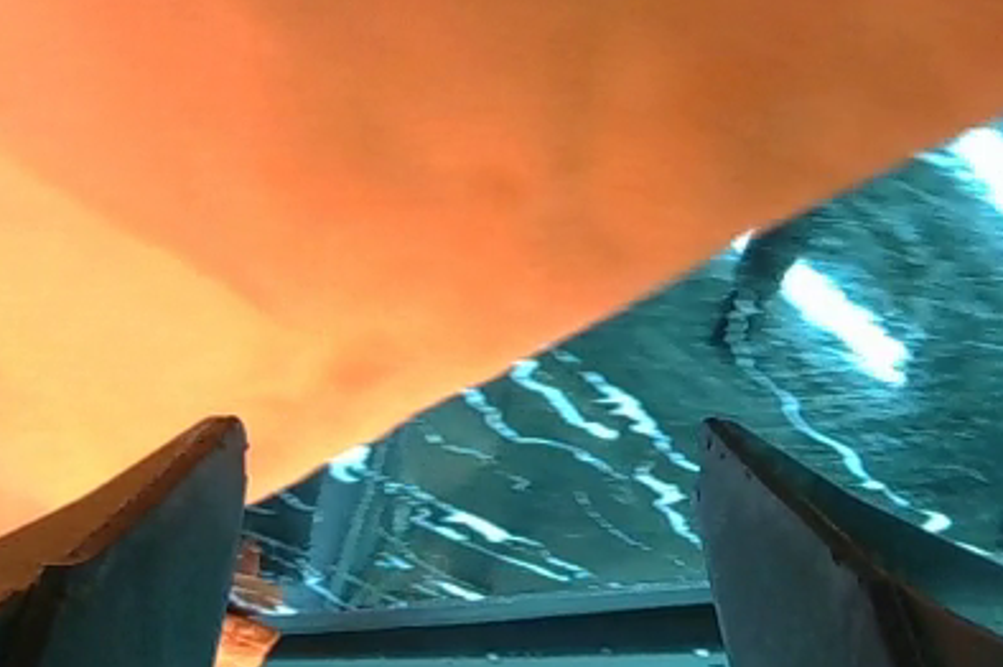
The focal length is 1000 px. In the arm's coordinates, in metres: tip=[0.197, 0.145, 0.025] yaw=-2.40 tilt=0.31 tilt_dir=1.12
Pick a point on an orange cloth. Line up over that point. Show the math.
Orange cloth: at (146, 59)
Spot straight below the gripper: (493, 352)
Gap right in the picture ≈ -0.044 m
Gap up in the picture ≈ 0.051 m
Picture right, in the arm's axes = (cos(yaw), sin(yaw)) = (cos(-2.40), sin(-2.40)) = (-0.737, -0.675)
Picture up, in the arm's axes = (-sin(yaw), cos(yaw)) = (0.675, -0.737)
Move = gap right × picture right + gap up × picture up = -0.044 × (-0.737, -0.675) + 0.051 × (0.675, -0.737) = (0.067, -0.008) m
Target = tip + move = (0.197, 0.145) + (0.067, -0.008) = (0.264, 0.137) m
Distance to move = √(0.067² + (-0.008)²) = 0.067 m
Already lined up (within 0.02 m)? 0.067 ≥ 0.02, so no
